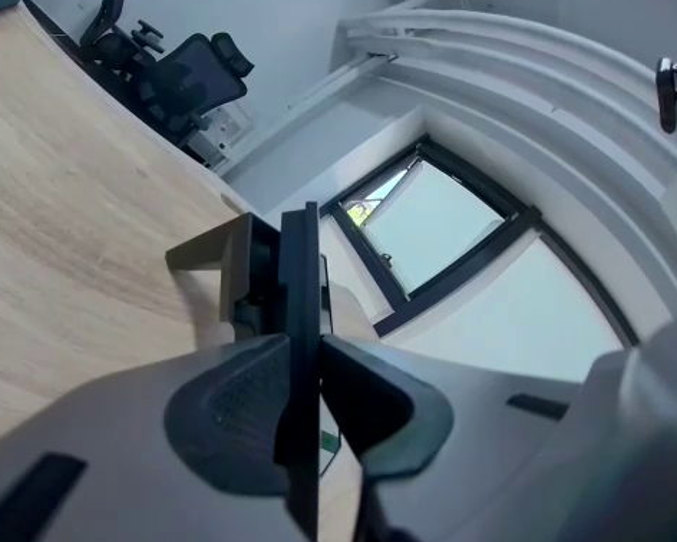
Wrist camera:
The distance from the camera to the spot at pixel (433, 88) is 1141 mm.
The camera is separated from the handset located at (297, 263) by 109 mm.
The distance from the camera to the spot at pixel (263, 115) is 1570 mm.
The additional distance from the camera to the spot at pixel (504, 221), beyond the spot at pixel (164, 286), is 892 mm.
